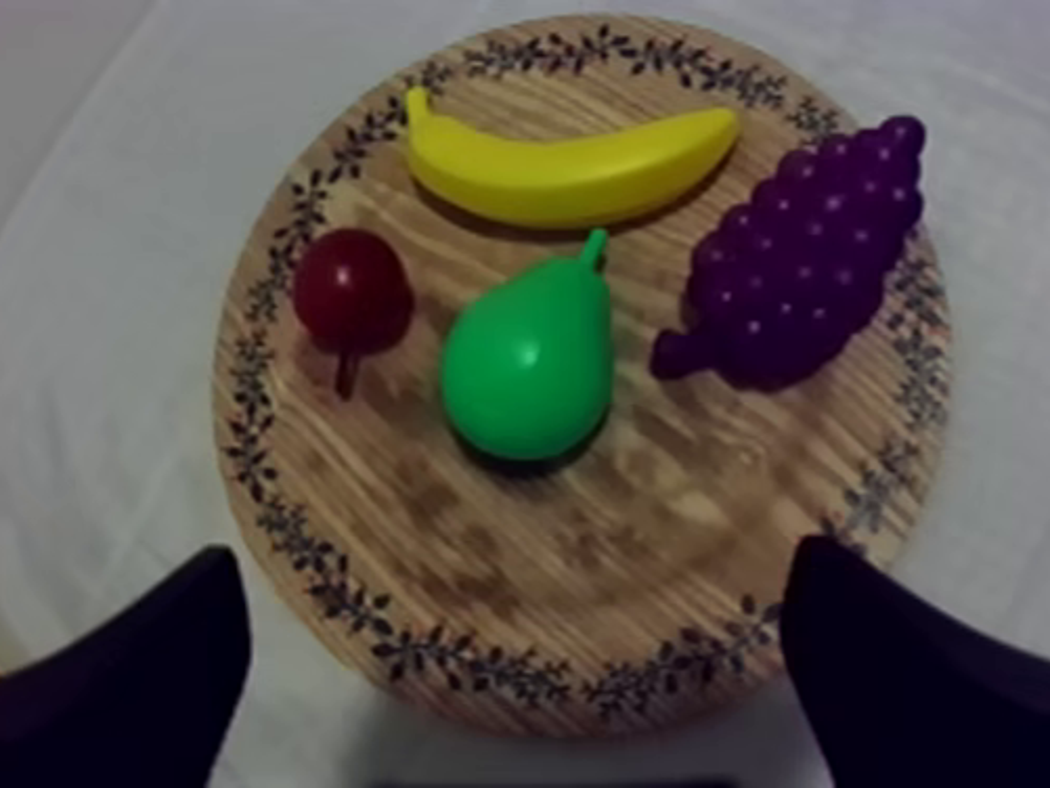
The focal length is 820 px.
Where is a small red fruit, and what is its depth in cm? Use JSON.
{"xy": [355, 290], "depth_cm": 32.9}
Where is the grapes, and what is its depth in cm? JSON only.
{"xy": [801, 252], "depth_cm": 27.8}
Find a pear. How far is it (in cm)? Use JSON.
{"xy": [531, 367], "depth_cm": 28.6}
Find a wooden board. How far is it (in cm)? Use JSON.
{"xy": [642, 548], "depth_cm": 31.8}
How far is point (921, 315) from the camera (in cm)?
30.4
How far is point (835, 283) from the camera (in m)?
0.278
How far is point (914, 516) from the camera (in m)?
0.286
